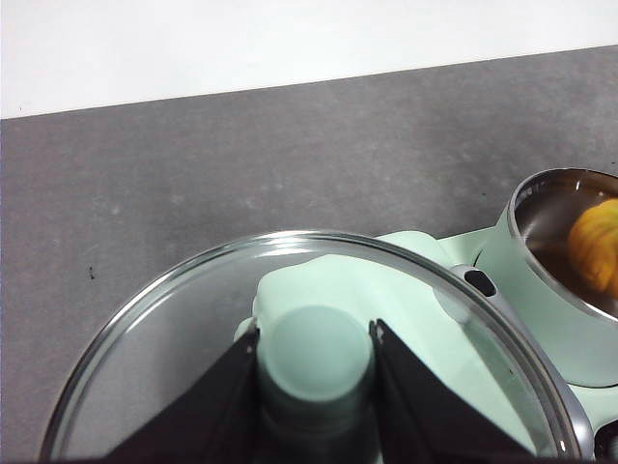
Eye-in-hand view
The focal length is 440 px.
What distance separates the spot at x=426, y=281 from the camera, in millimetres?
181 millimetres.
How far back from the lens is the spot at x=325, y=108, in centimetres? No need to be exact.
64 centimetres.
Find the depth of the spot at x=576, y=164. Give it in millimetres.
607 millimetres.
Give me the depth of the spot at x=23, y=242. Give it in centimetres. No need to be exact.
44 centimetres.
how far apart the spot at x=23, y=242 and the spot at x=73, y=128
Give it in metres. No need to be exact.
0.19 metres.
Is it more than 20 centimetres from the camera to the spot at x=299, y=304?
No.
